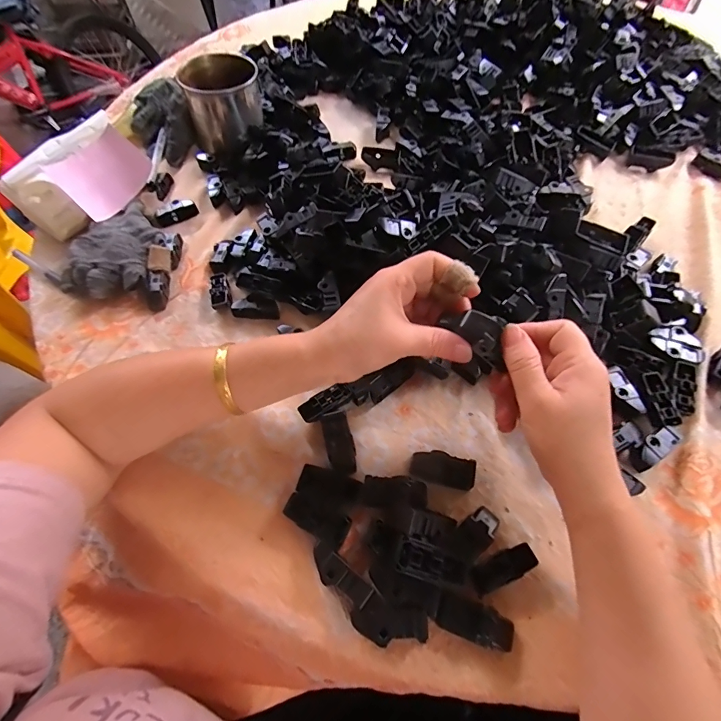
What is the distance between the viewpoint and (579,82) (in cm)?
52.7

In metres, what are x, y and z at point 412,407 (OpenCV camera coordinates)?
(0.046, 0.042, 0.345)

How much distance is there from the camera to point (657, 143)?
1.590ft

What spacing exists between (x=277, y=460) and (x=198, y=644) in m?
0.158

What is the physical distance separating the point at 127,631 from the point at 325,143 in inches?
22.25

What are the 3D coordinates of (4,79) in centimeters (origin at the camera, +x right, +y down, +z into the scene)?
(-135.0, -106.7, 147.4)

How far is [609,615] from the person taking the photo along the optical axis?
22.5 cm

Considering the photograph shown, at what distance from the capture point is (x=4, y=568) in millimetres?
202

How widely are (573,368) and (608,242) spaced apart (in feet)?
0.710

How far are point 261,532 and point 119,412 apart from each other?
135mm

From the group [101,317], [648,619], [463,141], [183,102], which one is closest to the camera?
[648,619]

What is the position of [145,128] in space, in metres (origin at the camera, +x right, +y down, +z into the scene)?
(-0.296, -0.320, 0.535)

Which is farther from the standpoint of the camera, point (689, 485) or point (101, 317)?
point (101, 317)

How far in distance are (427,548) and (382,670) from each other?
0.085m

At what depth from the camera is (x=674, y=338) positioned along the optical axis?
13.77 inches

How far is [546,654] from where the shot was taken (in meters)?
0.256

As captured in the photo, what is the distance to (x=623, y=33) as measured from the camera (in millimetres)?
542

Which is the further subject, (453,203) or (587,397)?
(453,203)

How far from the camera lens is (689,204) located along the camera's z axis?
1.463 feet

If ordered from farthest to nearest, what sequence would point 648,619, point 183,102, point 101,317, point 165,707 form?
point 183,102
point 101,317
point 165,707
point 648,619

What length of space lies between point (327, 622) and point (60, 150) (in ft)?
1.816

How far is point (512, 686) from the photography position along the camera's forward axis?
9.83 inches

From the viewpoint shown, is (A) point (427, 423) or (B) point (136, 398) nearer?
(B) point (136, 398)
